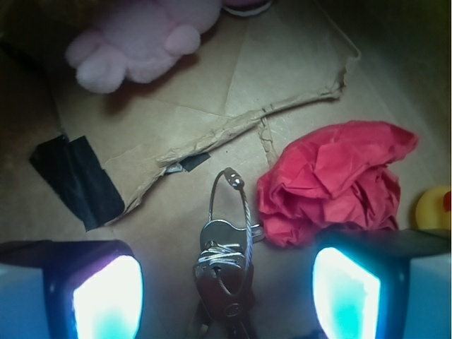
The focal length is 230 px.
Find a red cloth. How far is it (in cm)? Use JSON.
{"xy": [330, 178], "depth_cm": 6.7}
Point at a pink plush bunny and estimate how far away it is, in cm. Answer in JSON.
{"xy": [138, 38], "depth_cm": 9.6}
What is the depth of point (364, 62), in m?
0.108
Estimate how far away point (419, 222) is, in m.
0.093
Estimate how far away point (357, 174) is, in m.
0.066
